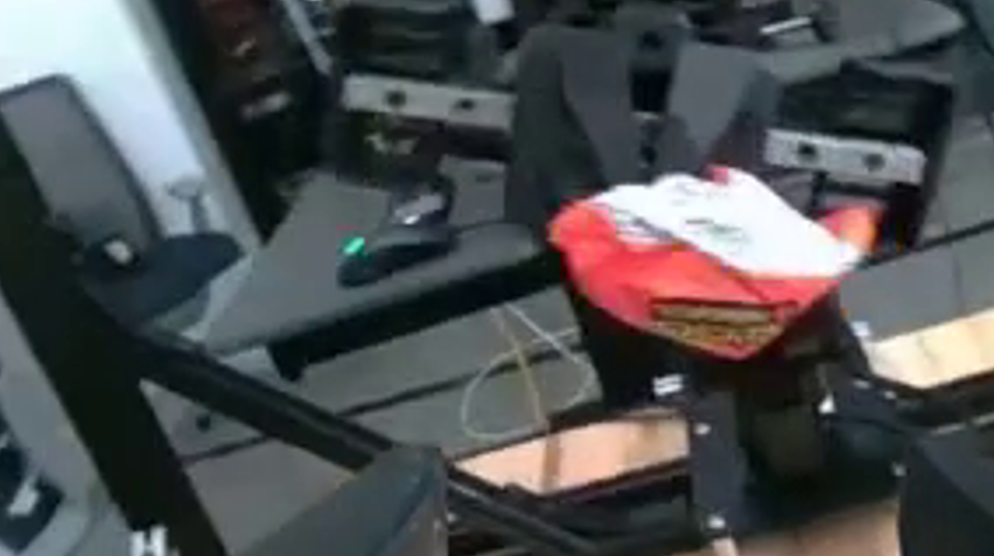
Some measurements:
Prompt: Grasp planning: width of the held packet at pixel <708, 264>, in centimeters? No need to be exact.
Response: 5 cm

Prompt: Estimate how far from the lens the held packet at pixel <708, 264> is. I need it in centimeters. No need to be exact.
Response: 28 cm

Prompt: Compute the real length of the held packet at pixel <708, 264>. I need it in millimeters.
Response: 75 mm

